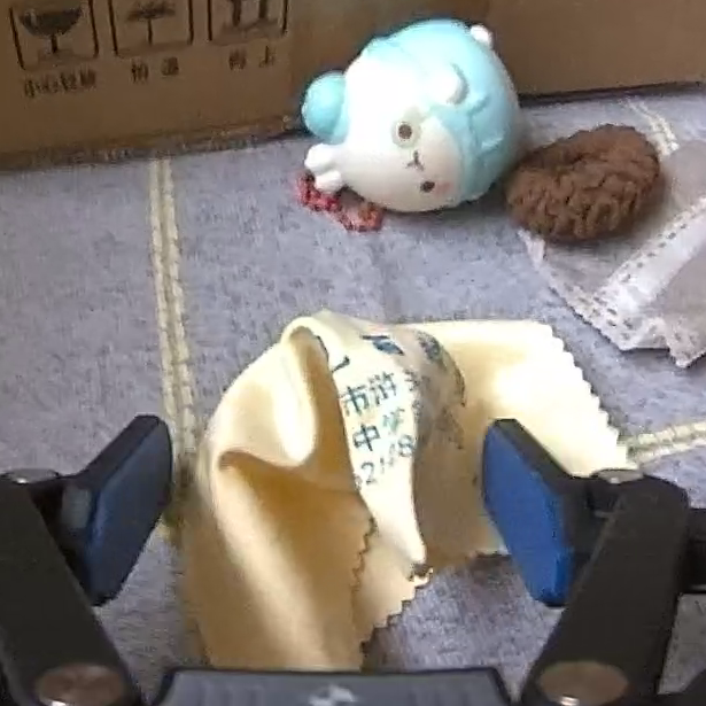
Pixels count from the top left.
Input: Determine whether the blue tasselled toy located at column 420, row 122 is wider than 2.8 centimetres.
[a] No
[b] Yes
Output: b
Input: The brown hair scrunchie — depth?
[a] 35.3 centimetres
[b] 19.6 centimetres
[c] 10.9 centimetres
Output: b
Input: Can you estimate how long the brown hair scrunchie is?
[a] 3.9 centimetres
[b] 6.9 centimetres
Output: a
